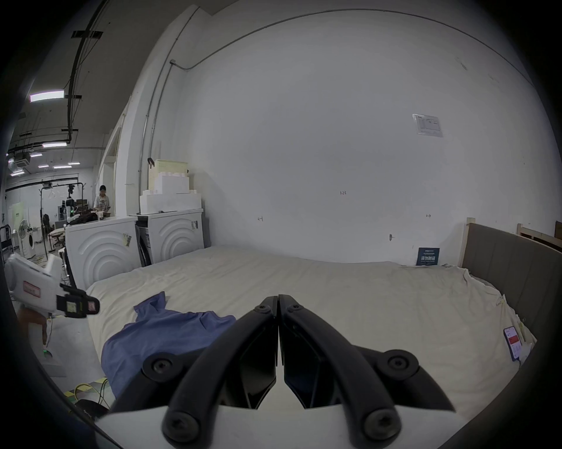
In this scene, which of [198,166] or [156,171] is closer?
[156,171]

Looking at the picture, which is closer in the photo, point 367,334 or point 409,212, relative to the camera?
point 367,334

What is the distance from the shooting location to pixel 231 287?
2.343ft

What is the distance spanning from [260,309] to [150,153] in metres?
2.35

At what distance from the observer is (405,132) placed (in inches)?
31.37

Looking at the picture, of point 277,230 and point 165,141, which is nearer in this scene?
point 277,230

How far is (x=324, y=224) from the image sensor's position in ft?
3.70

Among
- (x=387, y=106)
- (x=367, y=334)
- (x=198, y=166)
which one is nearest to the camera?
(x=367, y=334)

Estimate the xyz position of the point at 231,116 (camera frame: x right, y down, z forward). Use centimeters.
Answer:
(-48.1, -105.0, 134.7)

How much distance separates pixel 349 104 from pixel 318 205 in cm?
79.3

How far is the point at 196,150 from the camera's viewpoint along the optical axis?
5.250 ft

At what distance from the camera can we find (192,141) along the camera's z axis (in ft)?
5.30

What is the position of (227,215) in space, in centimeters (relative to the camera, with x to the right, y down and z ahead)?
(-49.7, -8.8, 149.5)

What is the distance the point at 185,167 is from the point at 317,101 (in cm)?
137.0

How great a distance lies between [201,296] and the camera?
0.62m

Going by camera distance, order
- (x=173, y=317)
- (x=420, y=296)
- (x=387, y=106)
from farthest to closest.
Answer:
(x=387, y=106) → (x=420, y=296) → (x=173, y=317)

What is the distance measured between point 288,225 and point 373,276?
0.69 metres

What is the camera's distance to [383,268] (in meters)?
0.85

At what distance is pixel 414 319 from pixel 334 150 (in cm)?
106.0

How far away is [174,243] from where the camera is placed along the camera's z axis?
1.19 metres

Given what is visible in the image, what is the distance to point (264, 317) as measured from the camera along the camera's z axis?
0.08 m

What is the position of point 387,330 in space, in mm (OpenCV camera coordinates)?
(337, 333, 386)

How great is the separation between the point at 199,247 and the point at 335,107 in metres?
1.65
